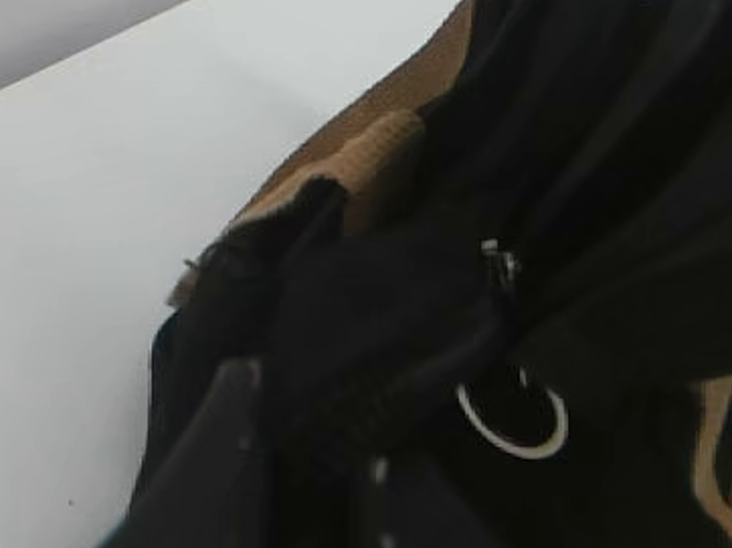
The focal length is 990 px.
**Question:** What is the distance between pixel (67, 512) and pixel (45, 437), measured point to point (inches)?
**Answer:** 1.0in

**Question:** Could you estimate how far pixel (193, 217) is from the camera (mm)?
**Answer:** 368mm

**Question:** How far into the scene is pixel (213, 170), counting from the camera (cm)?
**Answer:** 38.5cm

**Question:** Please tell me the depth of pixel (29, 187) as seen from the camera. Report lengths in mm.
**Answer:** 363mm

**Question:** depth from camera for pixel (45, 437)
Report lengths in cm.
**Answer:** 30.1cm

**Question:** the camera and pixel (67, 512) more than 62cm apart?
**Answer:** no

